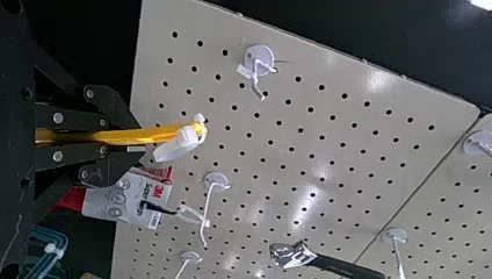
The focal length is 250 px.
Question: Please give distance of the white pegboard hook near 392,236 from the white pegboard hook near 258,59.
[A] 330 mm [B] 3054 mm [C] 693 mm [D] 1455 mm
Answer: A

